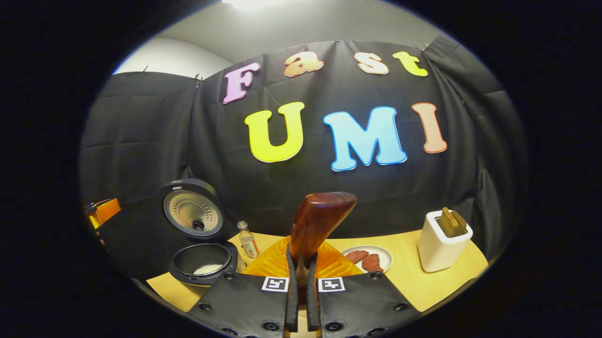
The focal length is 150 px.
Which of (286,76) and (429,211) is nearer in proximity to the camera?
(429,211)

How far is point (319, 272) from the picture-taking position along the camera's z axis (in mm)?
78

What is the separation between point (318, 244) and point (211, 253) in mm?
473

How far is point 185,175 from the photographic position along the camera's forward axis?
88.7cm

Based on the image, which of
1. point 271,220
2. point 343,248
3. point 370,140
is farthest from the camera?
point 271,220

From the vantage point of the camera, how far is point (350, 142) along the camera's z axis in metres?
0.68

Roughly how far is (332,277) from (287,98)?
87.8cm

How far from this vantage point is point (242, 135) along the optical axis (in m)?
0.82

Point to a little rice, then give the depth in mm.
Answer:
(206, 268), 309 mm

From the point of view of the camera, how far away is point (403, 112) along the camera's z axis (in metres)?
0.60

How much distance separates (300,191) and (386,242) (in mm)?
502

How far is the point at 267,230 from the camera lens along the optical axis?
827mm

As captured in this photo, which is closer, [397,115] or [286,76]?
[397,115]

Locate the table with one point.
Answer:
[414, 286]

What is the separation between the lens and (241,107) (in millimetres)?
816

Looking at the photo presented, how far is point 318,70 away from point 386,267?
1.10 m

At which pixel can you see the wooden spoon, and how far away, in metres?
(316, 225), 0.081 metres

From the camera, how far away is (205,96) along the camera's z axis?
2.844 feet

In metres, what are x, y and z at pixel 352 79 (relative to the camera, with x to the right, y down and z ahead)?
(0.272, -0.582, 0.659)

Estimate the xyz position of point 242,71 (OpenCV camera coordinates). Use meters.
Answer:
(-0.422, -0.806, 0.779)
